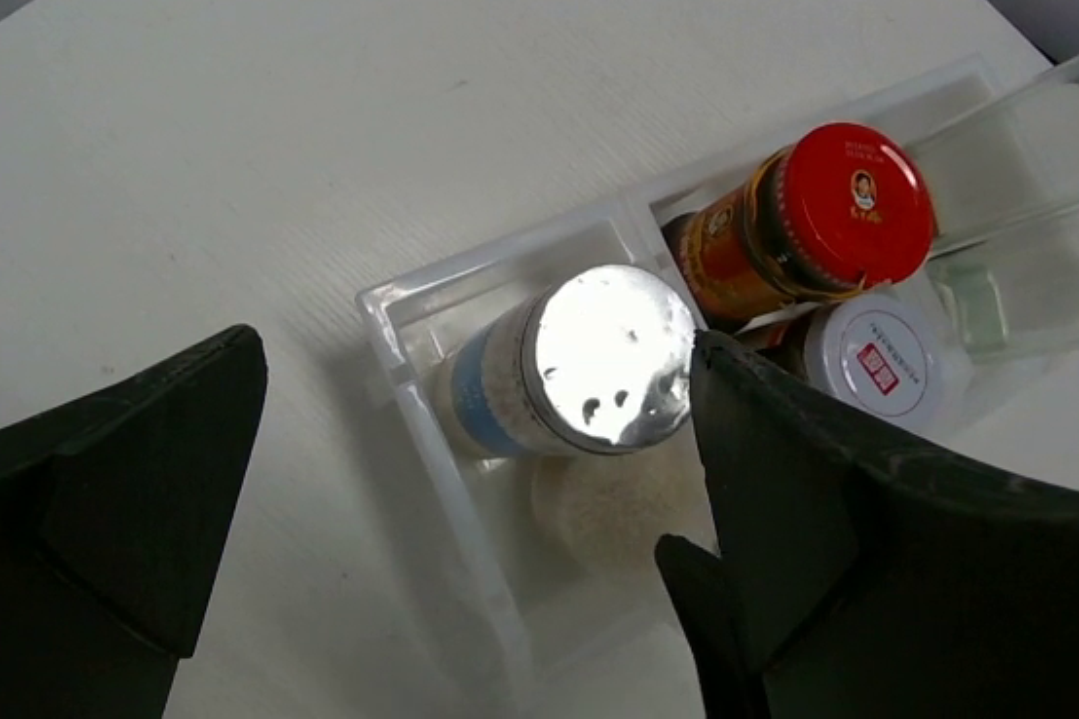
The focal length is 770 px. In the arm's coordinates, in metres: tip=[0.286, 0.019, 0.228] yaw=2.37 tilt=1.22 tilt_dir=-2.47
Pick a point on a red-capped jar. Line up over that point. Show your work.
Red-capped jar: pixel (830, 221)
Going straight down, the gripper lands at: (340, 434)
Gap right in the image ≈ 0.154 m
Gap up in the image ≈ 0.068 m
Image right, in the arm's axes = (cos(yaw), sin(yaw)) = (cos(2.37), sin(2.37)) = (-0.717, 0.697)
Image up, in the arm's axes = (-sin(yaw), cos(yaw)) = (-0.697, -0.717)
Move = gap right × image right + gap up × image up = 0.154 × (-0.717, 0.697) + 0.068 × (-0.697, -0.717) = (-0.158, 0.059) m
Target = tip + move = (0.286, 0.019) + (-0.158, 0.059) = (0.128, 0.078) m
Length of the move = √((-0.158)² + 0.059²) = 0.169 m
Lined up to begin with (within 0.02 m)? 0.169 ≥ 0.02, so no
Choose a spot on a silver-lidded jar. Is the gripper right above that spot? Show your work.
Silver-lidded jar: pixel (579, 373)
Going straight down, the gripper lands at: (340, 434)
Gap right in the image ≈ 0.050 m
Gap up in the image ≈ 0.006 m
Image right, in the arm's axes = (cos(yaw), sin(yaw)) = (cos(2.37), sin(2.37)) = (-0.717, 0.697)
Image up, in the arm's axes = (-sin(yaw), cos(yaw)) = (-0.697, -0.717)
Move = gap right × image right + gap up × image up = 0.050 × (-0.717, 0.697) + 0.006 × (-0.697, -0.717) = (-0.040, 0.031) m
Target = tip + move = (0.286, 0.019) + (-0.040, 0.031) = (0.246, 0.050) m
Length of the move = √((-0.040)² + 0.031²) = 0.051 m
Lined up (within 0.02 m)? 0.051 ≥ 0.02, so no
